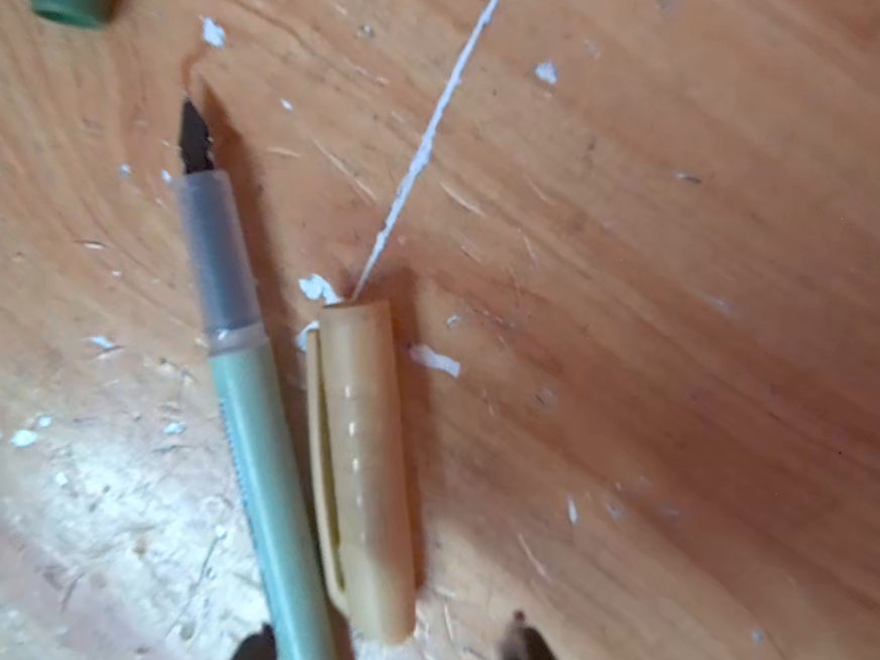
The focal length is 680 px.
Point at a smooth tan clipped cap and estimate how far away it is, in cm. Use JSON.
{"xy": [365, 469], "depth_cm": 12.4}
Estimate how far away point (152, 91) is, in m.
0.131
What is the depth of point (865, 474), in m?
0.118
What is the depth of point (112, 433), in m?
0.138
